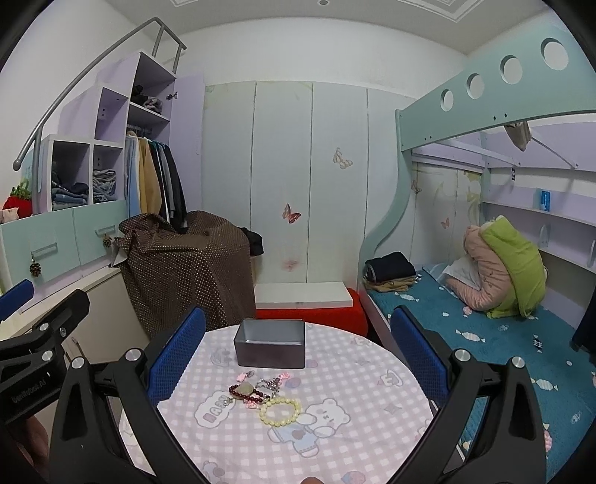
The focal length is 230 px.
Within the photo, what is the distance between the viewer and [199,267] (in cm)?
81.5

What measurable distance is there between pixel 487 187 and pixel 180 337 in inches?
88.45

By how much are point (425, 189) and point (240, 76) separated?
1611 millimetres

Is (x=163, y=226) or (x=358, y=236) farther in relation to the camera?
(x=358, y=236)

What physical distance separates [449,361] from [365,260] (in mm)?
1605

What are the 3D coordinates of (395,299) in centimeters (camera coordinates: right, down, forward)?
(58.4, 34.0, 125.9)

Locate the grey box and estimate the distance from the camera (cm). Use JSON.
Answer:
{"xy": [270, 348], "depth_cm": 41.8}

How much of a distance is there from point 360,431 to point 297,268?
139.0 cm

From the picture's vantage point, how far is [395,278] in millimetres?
1372

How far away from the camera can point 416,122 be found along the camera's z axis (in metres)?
1.144

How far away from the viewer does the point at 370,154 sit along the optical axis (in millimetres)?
1467

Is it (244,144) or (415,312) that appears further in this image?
(244,144)

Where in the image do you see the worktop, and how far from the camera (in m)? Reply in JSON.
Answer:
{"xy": [373, 428], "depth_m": 0.266}

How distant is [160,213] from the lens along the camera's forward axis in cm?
114.9

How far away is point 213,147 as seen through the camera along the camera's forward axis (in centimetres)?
142.8

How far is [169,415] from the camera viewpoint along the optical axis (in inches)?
10.60

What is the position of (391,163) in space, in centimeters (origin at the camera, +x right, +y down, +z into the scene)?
(67.1, -56.3, 147.9)

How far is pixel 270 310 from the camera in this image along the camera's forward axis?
1343mm

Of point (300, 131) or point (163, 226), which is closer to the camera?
point (163, 226)
